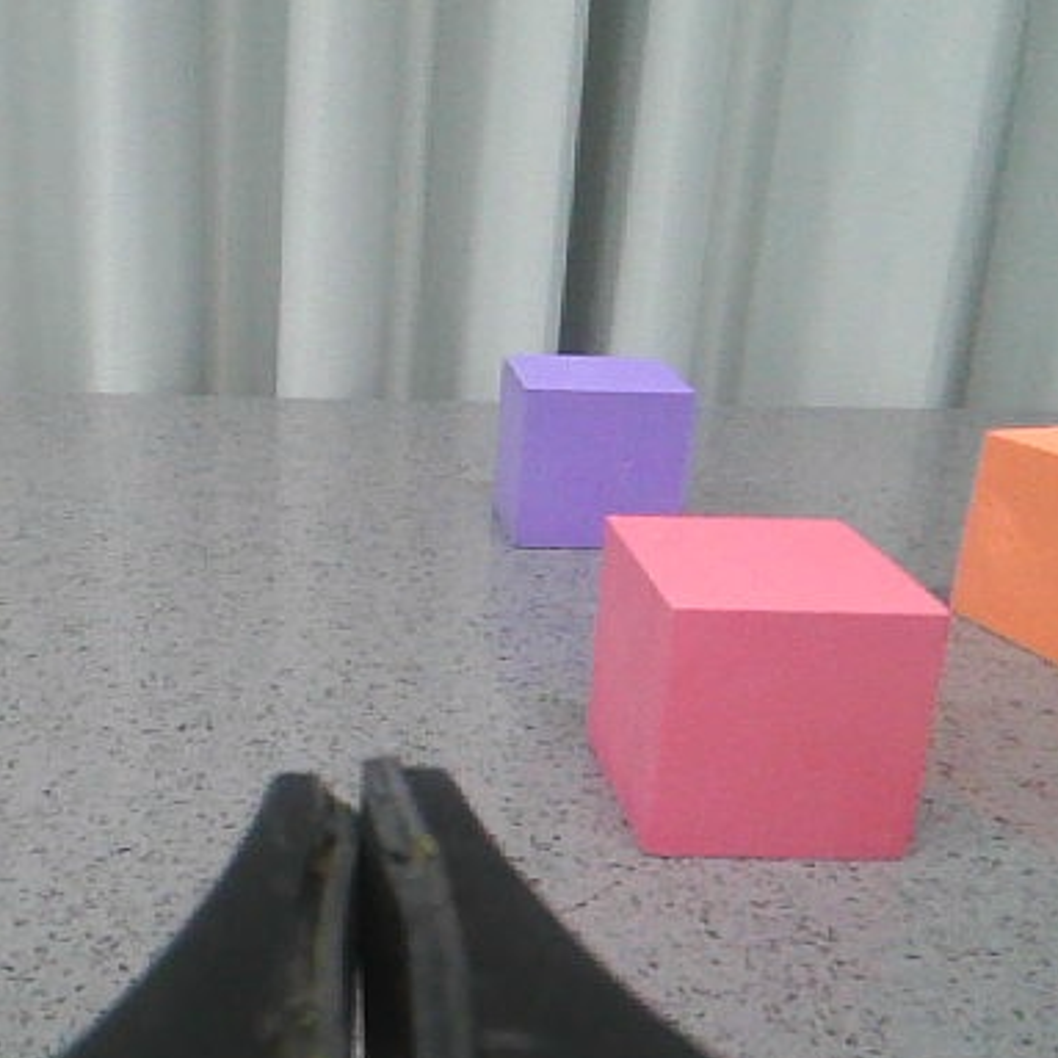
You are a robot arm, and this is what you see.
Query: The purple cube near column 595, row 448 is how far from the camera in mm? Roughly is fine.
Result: 485mm
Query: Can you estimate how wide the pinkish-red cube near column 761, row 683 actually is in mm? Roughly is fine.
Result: 81mm
